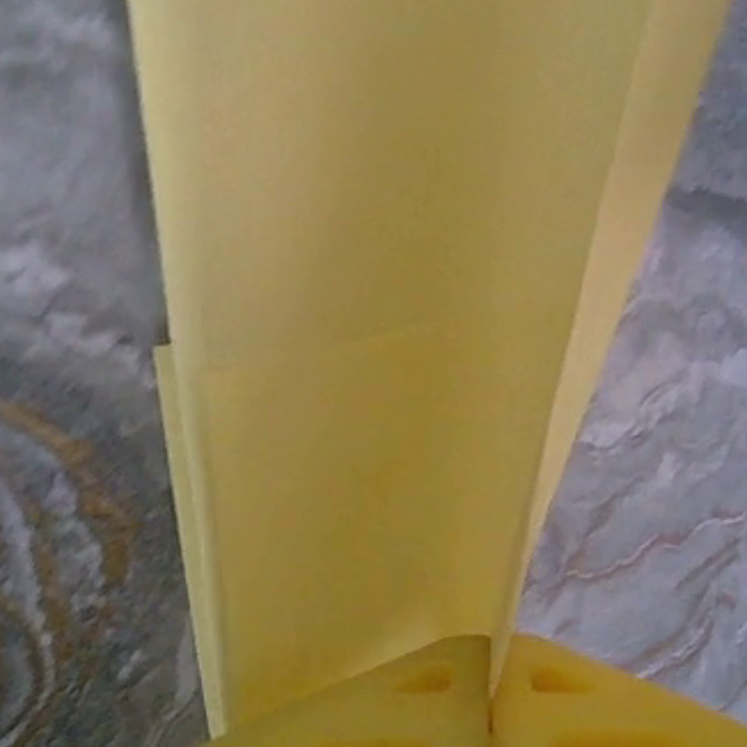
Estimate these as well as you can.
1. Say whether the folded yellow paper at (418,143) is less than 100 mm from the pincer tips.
yes
